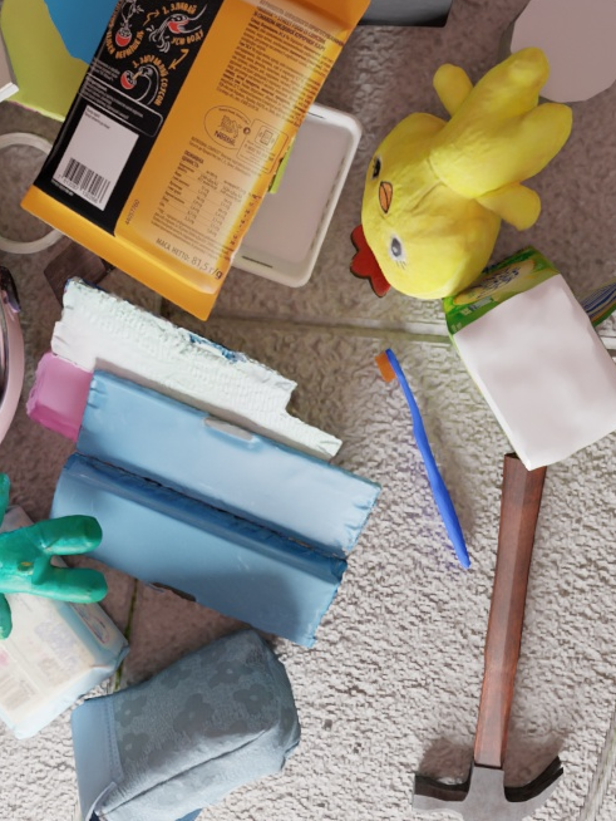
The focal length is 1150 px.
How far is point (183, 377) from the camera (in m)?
0.84
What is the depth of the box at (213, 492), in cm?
87.4
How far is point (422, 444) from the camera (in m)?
0.88
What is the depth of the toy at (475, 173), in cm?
78.1
